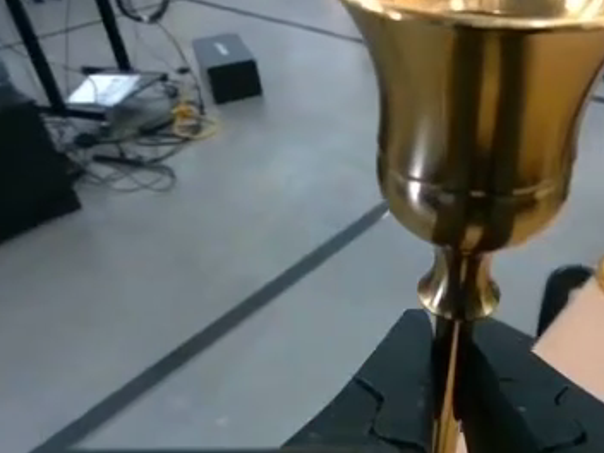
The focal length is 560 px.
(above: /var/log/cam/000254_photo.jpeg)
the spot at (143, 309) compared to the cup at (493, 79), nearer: cup at (493, 79)
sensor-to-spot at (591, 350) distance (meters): 0.32
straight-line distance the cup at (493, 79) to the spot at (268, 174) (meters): 2.43
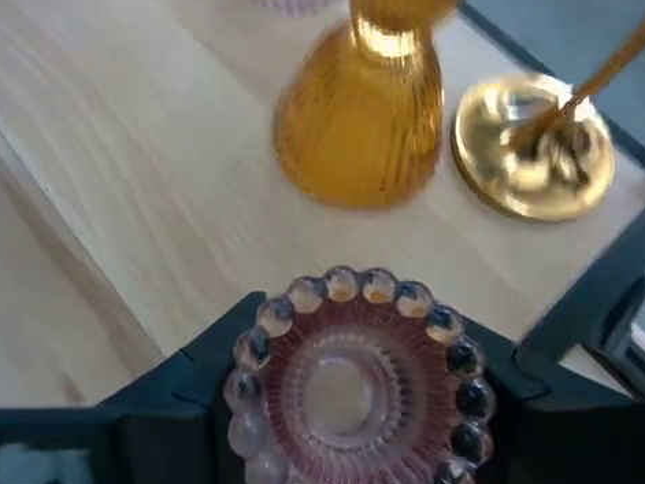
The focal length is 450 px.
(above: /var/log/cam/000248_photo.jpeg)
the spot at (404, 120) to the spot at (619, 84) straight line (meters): 1.73
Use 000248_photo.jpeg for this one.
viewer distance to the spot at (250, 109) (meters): 0.18
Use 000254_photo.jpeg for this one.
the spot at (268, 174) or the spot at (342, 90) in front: spot at (268, 174)
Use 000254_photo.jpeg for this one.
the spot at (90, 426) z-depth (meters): 1.57
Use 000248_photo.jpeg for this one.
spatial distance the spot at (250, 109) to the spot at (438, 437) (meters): 0.15
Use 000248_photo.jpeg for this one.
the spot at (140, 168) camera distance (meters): 0.17
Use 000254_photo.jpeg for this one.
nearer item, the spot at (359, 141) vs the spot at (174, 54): spot at (359, 141)
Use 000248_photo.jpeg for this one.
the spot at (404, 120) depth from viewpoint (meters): 0.15
